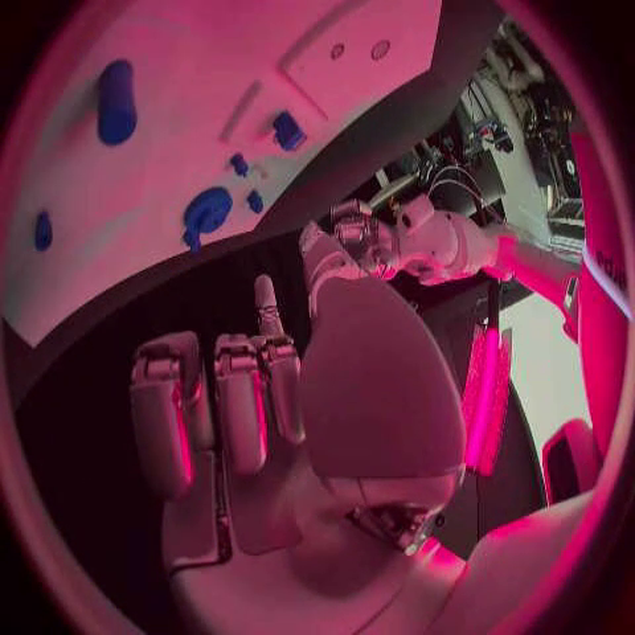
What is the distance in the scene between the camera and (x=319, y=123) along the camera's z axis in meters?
0.17

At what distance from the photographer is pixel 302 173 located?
0.27m

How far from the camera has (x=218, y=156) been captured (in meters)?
0.13

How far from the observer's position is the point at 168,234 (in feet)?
0.54

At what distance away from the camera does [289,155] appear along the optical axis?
189 mm

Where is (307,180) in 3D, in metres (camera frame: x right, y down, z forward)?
(-0.009, -0.212, 0.309)

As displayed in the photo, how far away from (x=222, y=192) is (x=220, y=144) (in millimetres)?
58

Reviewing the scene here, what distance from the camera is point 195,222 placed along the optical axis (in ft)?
0.56

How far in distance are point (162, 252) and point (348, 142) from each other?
32.2 cm

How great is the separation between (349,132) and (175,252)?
0.30 meters

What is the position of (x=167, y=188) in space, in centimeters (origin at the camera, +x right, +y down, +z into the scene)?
(-13.0, -9.2, 11.3)

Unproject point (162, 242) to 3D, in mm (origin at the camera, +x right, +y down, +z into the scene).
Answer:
(-183, -72, 165)

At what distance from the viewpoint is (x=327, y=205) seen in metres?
0.58

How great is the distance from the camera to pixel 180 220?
16.3cm

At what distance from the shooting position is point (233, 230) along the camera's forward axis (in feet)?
0.96
